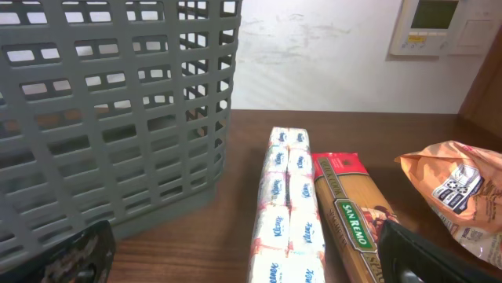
Moving the spaghetti pack at (349, 212) over to the orange snack bag at (459, 192) requires a horizontal shift in the frame to the right.
The side of the image the white tissue pack strip at (286, 205) must move toward to reach the orange snack bag at (459, 192) is the right.
